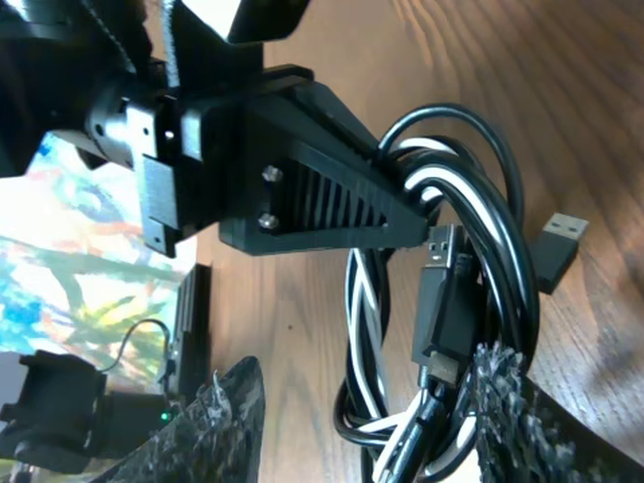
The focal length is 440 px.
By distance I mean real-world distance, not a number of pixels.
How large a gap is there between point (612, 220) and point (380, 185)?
0.323 feet

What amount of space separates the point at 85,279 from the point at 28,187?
306 millimetres

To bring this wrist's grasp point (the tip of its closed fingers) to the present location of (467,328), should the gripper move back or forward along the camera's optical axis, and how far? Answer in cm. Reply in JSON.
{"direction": "forward", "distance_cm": 2.9}

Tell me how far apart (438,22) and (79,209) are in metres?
0.902

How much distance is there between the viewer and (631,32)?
18.6 cm

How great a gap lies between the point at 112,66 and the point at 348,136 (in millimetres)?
117

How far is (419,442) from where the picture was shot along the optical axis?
120mm

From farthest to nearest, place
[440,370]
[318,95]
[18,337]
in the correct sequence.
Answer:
[18,337]
[318,95]
[440,370]

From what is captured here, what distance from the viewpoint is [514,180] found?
0.155 meters

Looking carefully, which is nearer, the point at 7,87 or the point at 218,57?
the point at 218,57

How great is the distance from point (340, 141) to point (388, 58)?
23.5 cm

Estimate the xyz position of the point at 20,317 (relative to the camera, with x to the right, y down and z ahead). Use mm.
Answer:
(-796, 201, 1216)

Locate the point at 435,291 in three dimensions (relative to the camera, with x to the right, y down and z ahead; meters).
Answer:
(0.034, 0.015, 0.128)

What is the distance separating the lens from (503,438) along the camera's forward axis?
0.064 metres

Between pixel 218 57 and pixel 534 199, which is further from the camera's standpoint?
pixel 534 199

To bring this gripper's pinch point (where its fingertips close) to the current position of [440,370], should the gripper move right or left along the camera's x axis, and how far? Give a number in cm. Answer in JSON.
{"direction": "right", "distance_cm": 2.5}

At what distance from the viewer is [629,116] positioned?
6.89 inches

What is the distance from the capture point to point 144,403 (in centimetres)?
45.1

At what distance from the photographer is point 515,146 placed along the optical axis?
0.730ft

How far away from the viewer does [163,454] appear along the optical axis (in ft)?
0.209

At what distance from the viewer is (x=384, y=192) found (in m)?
0.159

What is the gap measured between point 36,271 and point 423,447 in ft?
3.996

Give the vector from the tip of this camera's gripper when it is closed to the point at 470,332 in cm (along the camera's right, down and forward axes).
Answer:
(3.5, -0.8, 2.8)

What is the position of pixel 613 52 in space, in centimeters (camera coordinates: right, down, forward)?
(13.6, -8.8, 19.0)

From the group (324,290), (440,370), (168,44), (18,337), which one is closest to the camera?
(440,370)

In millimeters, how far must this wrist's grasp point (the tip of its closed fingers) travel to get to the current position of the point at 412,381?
154

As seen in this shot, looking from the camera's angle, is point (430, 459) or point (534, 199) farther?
point (534, 199)
